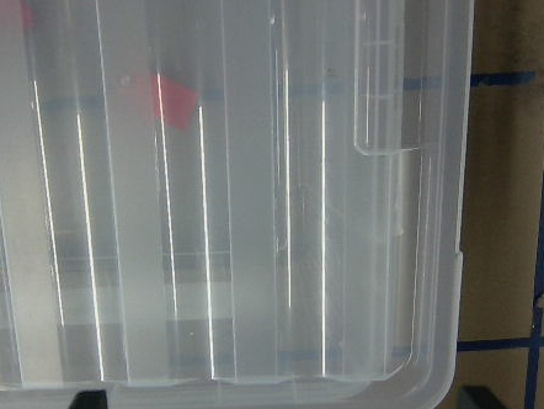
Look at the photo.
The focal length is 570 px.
What's the distance to the spot at pixel (483, 274) from the camera position? Give it in millimetres.
514
Quick check: how far is the spot at pixel (480, 123) from the spot at pixel (492, 81)? Give it in millimetres.
35
Report the depth value at the spot at pixel (506, 219). Give it in millimetres.
503
What distance separates the spot at pixel (529, 267) from the camera? Give it in millimetres.
516
